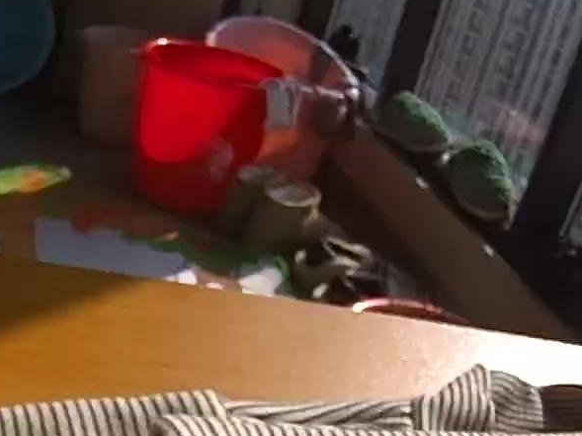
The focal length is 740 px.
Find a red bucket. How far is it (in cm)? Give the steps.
Location: (202, 101)
Endpoints: (137, 112), (260, 146)
Span in pixels = sqrt((260 - 137)^2 + (146 - 112)^2) = 128 px
True span: about 28.2 cm
Depth = focal length * true span / span in pixels = 740 * 28.2 / 128 = 163.0 cm
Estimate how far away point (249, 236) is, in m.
1.547
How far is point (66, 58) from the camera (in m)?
1.992
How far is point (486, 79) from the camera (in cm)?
155.7
